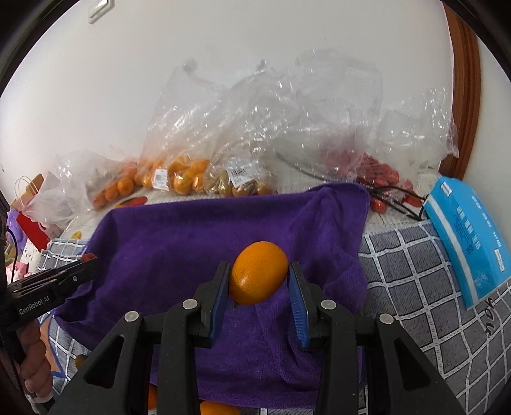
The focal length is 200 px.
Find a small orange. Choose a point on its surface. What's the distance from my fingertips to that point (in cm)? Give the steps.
Where the fingertips would meet: at (261, 271), depth ≈ 12.9 cm
Small orange: at (259, 270), depth ≈ 10.4 cm
Ahead = object depth - fingertip depth = 10.4 - 12.9 = -2.5 cm
Right of the fingertips ≈ -0.1 cm
Down from the fingertips ≈ -0.8 cm
Distance = √(ahead² + right² + down²) = √((-2.5)² + (-0.1)² + (-0.8)²) = 2.6 cm
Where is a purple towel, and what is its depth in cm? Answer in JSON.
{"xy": [155, 252], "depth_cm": 22.8}
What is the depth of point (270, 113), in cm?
22.7
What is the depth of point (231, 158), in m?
0.284
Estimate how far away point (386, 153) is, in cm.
26.1
